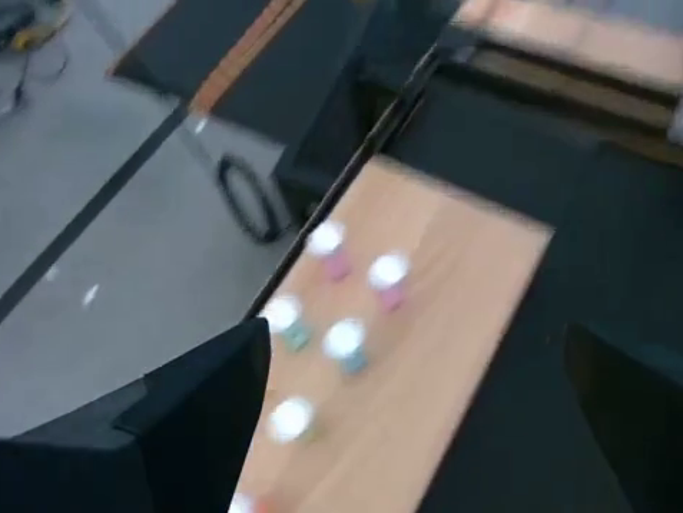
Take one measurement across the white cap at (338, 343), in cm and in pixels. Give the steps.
Actual size ≈ 3.4 cm
Endpoints: (327, 355), (360, 322)
Apparent size = sqrt((360 - 327)^2 + (355 - 322)^2) = 47 px
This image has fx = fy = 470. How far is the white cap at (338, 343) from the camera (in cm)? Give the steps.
Distance from the camera = focal length * actual size / apparent size = 470 * 3.4 / 47 = 34.0 cm
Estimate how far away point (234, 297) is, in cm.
139.8
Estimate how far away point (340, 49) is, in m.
1.822
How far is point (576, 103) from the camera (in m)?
0.549
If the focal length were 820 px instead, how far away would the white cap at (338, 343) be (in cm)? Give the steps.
Distance from the camera = focal length * actual size / apparent size = 820 * 3.4 / 47 = 59.3 cm
